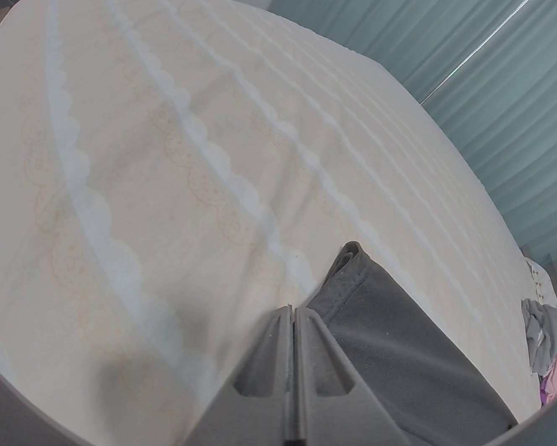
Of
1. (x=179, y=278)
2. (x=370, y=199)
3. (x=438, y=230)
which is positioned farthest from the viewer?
(x=438, y=230)

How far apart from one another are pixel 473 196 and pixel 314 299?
2.365 feet

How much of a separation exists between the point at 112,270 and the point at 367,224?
0.177m

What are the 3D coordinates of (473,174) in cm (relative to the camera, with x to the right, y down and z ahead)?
(97.6, -22.3, 82.3)

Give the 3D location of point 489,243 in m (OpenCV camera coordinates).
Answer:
(0.505, 0.064, 0.387)

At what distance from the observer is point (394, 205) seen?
0.215 metres

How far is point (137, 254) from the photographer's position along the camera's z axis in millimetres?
90

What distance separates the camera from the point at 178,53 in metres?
0.159

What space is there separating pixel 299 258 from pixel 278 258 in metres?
0.015

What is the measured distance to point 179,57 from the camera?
0.157 m

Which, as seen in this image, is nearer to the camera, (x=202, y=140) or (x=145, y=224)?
(x=145, y=224)

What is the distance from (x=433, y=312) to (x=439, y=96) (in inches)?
60.08

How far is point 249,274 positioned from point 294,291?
28mm

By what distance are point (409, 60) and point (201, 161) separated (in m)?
1.651

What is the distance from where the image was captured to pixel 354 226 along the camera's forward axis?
0.170 metres

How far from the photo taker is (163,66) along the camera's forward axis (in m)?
0.143

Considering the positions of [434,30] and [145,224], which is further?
[434,30]

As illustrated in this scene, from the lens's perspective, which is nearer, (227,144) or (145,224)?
(145,224)

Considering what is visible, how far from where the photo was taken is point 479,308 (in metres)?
0.220

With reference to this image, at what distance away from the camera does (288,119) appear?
0.191 meters

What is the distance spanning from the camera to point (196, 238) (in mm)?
107

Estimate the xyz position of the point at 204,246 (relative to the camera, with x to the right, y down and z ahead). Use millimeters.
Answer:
(-37, 12, 107)

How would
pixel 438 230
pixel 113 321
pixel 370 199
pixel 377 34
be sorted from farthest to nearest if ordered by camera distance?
1. pixel 377 34
2. pixel 438 230
3. pixel 370 199
4. pixel 113 321
